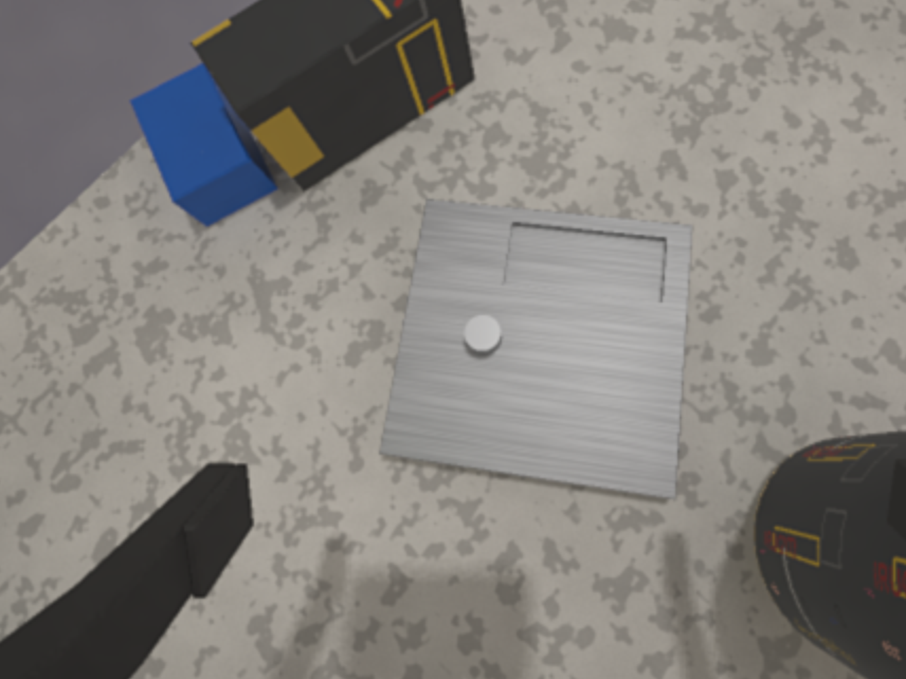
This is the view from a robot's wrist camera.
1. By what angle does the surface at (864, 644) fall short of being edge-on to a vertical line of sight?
0 deg
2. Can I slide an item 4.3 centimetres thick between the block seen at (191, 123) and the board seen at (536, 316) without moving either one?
yes
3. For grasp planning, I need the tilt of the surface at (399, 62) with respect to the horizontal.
90 deg
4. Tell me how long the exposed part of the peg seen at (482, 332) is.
0.9 centimetres
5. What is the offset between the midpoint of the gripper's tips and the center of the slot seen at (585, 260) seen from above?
7.4 centimetres
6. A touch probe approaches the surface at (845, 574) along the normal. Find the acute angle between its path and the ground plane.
0 deg
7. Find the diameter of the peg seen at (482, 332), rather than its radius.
1.2 centimetres
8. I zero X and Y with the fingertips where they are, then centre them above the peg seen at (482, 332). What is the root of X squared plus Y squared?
5.1 centimetres
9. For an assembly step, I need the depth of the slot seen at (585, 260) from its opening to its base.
0.3 centimetres
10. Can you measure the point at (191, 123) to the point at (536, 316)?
14.5 centimetres
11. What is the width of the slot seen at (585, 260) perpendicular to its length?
2.3 centimetres
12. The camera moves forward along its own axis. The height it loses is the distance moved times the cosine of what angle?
14 deg
